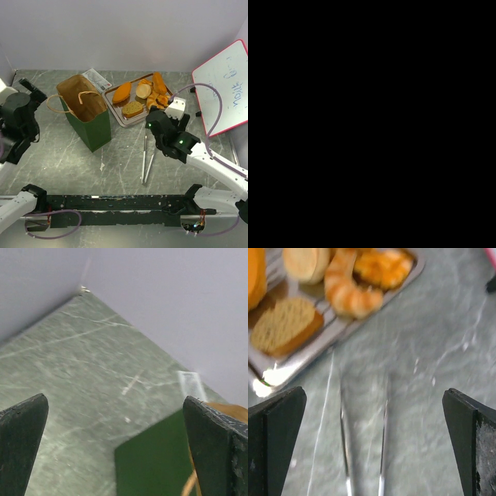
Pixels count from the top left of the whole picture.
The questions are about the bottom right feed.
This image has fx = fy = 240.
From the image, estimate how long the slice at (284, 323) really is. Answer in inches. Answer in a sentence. Physically, the slice at (284, 323) is about 4.2 inches in length.
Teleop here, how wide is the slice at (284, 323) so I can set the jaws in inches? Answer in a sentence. To grasp the slice at (284, 323), the gripper must open about 3.0 inches.
